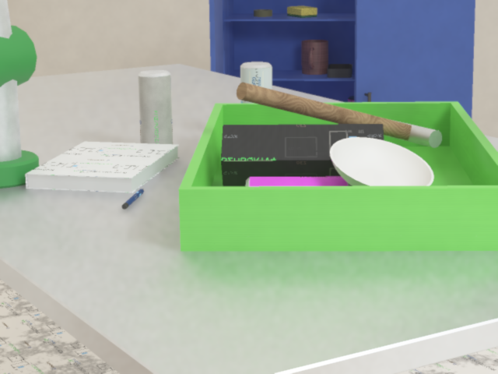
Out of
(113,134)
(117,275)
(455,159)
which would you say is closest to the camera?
(117,275)

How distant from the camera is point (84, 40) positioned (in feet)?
17.379

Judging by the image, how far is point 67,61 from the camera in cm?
533.2

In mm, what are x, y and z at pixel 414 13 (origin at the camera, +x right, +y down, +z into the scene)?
(483, -506, 3412)

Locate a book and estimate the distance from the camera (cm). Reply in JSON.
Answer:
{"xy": [103, 167], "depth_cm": 172.1}

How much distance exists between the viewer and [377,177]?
1499 mm

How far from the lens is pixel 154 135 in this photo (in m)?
1.886

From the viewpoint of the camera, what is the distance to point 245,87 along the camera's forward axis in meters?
1.604

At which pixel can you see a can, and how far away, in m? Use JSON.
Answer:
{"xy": [156, 107], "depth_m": 1.876}

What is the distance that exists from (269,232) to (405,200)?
0.161m

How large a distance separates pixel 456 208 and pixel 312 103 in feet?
1.258

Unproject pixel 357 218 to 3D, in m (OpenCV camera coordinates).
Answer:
(0.126, 0.037, 1.355)

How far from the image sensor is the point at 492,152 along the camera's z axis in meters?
1.531

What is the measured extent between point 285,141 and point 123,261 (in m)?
0.345

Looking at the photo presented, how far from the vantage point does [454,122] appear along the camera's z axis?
1.858 m

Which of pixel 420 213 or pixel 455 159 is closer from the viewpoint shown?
pixel 420 213

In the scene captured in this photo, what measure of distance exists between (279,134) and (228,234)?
10.56 inches

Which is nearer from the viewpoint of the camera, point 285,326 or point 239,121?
point 285,326

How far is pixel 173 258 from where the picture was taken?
134.8 centimetres
